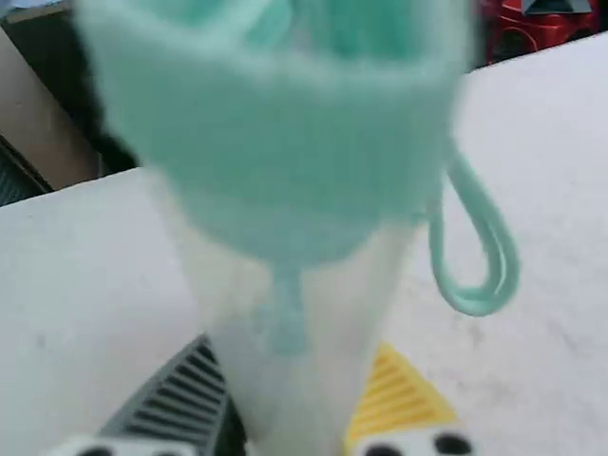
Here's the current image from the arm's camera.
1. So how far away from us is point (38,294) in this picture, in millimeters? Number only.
339
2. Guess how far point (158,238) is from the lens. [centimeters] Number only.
36.8
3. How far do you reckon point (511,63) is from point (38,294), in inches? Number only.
21.0
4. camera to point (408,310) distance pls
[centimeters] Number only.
27.5
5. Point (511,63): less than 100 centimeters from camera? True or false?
true
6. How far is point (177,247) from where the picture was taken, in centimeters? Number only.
35.6
